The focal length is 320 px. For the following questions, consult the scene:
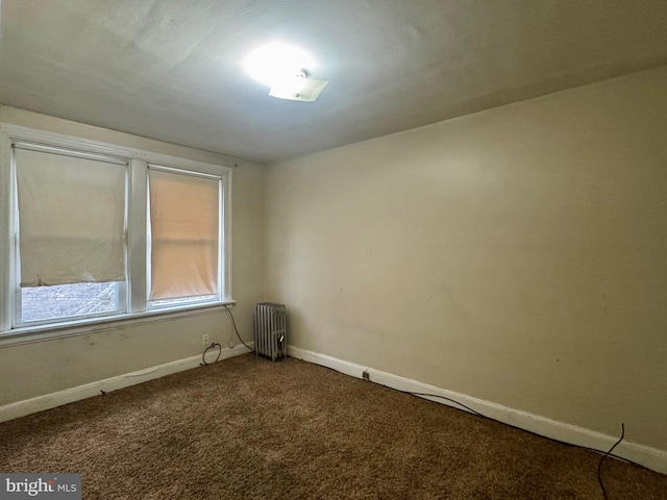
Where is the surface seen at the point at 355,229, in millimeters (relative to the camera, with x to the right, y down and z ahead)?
(231, -209, 3281)

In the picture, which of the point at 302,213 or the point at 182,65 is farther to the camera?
the point at 302,213

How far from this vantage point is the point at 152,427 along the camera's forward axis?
7.48 feet

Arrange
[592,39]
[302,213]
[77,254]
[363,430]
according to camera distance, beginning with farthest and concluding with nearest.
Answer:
1. [302,213]
2. [77,254]
3. [363,430]
4. [592,39]

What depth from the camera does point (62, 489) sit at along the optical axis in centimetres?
170

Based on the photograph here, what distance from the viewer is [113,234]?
295cm

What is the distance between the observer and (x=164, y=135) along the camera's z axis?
10.0 feet

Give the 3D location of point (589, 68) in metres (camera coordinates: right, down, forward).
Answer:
(1.49, -1.06, 1.85)

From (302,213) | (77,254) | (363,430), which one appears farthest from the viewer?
(302,213)

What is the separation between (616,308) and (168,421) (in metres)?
3.15

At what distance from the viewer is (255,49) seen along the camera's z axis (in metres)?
1.66

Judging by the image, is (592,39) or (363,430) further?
(363,430)

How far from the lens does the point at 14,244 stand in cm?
247

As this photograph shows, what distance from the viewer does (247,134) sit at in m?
3.01

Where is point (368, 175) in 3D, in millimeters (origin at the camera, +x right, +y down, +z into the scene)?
(348, -742, 3172)

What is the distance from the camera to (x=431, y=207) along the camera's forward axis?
2750 millimetres

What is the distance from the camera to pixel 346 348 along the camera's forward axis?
3365 millimetres

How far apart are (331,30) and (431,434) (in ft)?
8.29

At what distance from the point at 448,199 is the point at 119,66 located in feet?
7.95

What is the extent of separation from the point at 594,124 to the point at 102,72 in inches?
120

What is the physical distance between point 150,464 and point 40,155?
249cm

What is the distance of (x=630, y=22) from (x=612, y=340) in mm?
1739

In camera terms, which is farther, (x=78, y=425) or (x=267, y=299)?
(x=267, y=299)
